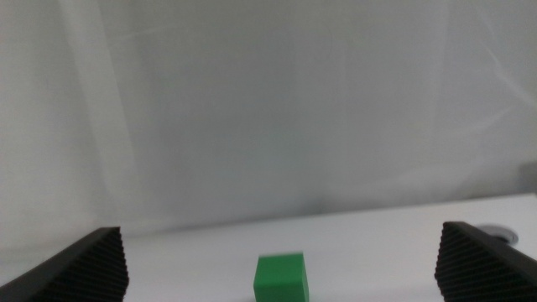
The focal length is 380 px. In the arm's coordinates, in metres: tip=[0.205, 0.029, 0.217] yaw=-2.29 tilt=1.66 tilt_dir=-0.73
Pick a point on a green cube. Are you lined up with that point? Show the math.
Green cube: pixel (280, 281)
Going straight down, the gripper lands: below the image
Offset right in the image: about -0.017 m
Offset up in the image: about 0.220 m
Image right, in the arm's axes = (cos(yaw), sin(yaw)) = (cos(-2.29), sin(-2.29)) = (-0.659, -0.752)
Image up, in the arm's axes = (-sin(yaw), cos(yaw)) = (0.752, -0.659)
Move = offset right * image right + offset up * image up = -0.017 * (-0.659, -0.752) + 0.220 * (0.752, -0.659) = (0.177, -0.132) m
New position = tip + move = (0.205, 0.029) + (0.177, -0.132) = (0.382, -0.103) m
Length of the move = sqrt(0.177^2 + (-0.132)^2) = 0.221 m
Lined up (within 0.02 m)? 0.221 >= 0.02, so no
